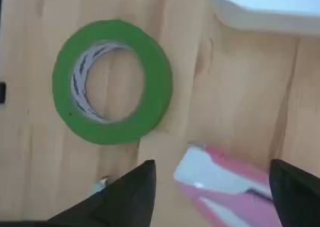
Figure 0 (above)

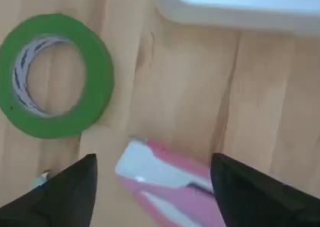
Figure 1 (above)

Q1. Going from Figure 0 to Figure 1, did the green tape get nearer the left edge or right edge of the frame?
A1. Left edge.

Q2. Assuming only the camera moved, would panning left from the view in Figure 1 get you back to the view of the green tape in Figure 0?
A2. Yes.

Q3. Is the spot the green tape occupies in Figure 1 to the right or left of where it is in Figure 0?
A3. Left.

